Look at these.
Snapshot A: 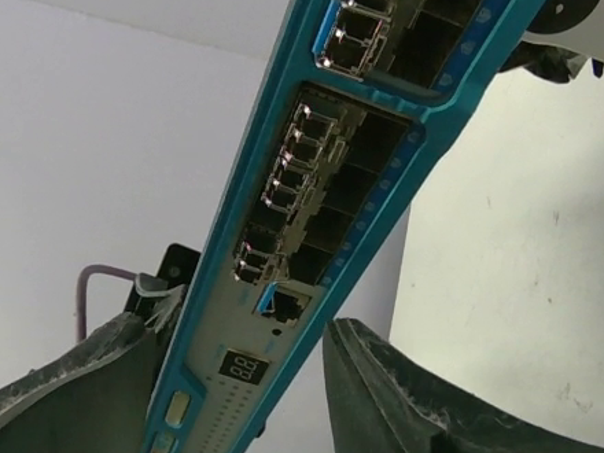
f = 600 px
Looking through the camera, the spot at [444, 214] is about 30.2 inches away.
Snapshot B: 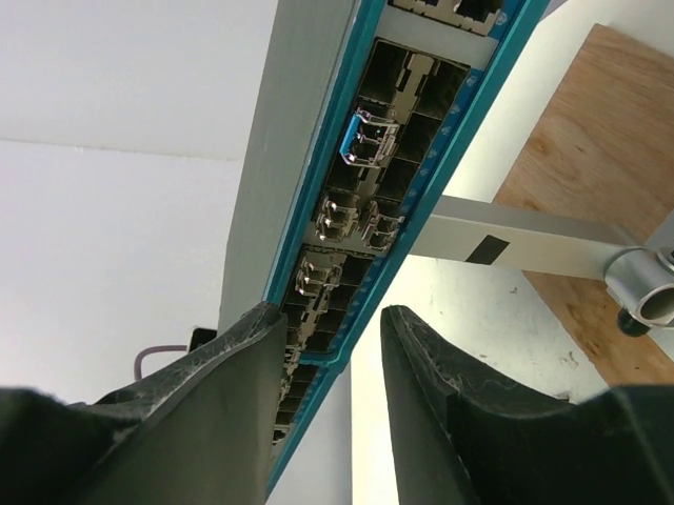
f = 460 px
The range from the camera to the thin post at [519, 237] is 10.9 inches.
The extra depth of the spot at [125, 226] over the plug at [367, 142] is 27.2 inches.
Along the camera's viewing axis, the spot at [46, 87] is 26.1 inches out.
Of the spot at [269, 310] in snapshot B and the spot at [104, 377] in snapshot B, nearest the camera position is the spot at [269, 310] in snapshot B.
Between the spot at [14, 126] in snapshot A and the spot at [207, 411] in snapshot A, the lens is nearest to the spot at [207, 411] in snapshot A.
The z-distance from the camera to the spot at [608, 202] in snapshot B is 14.9 inches.
